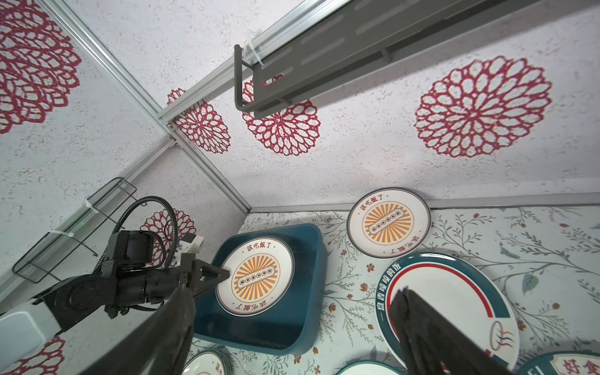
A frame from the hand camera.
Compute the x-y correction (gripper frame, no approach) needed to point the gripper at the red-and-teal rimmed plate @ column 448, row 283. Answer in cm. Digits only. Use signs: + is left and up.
[-25.2, -20.8]
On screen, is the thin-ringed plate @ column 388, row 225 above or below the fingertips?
above
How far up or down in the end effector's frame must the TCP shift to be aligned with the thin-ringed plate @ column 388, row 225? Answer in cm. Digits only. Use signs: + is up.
-20.7
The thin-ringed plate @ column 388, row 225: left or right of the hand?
right
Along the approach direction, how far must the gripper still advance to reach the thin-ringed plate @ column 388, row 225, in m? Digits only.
0.317
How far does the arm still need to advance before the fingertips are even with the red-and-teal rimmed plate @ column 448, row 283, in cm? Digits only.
17.5
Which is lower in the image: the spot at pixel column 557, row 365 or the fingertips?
the spot at pixel column 557, row 365
